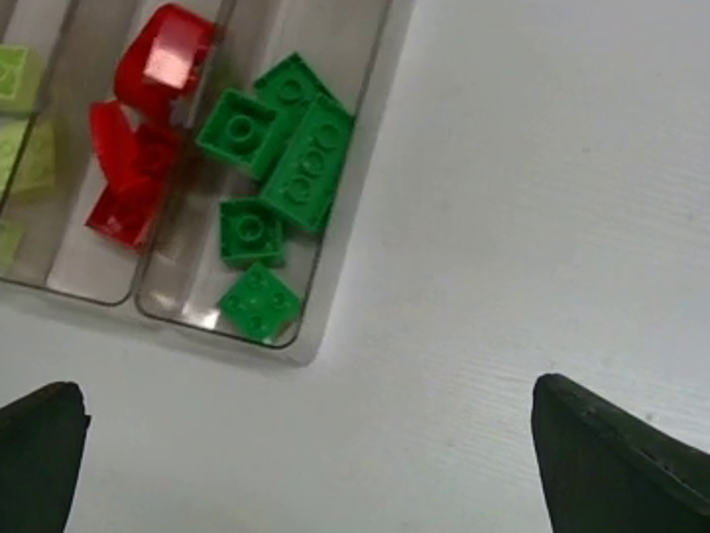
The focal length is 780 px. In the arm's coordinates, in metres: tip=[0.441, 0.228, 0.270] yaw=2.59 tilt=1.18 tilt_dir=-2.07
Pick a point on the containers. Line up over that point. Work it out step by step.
Containers: at (362, 113)
Going straight down, the gripper lands at: (389, 480)
Offset right in the image ≈ -0.007 m
Offset up in the image ≈ 0.181 m
Image right, in the arm's axes = (cos(yaw), sin(yaw)) = (cos(2.59), sin(2.59)) = (-0.852, 0.524)
Image up, in the arm's axes = (-sin(yaw), cos(yaw)) = (-0.524, -0.852)
Move = offset right × image right + offset up × image up = -0.007 × (-0.852, 0.524) + 0.181 × (-0.524, -0.852) = (-0.089, -0.158) m
Goal = tip + move = (0.441, 0.228) + (-0.089, -0.158) = (0.352, 0.070) m
Distance to move = √((-0.089)² + (-0.158)²) = 0.181 m
Lined up to begin with (within 0.02 m)? 0.181 ≥ 0.02, so no
